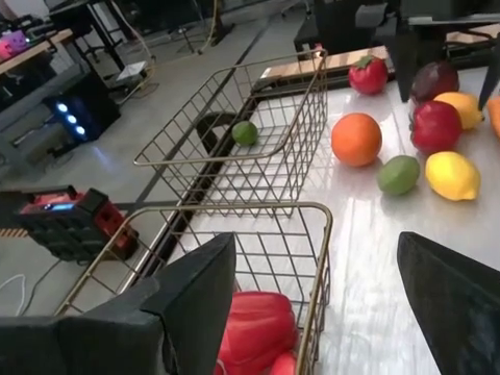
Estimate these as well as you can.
(1) Where is the orange fruit at (355,133) left-right relative to the gripper fingers, and how far? Answer in a sentence.
Solution: Relative to the jaws, the side-to-side position of the orange fruit at (355,133) is 8.4 cm to the right.
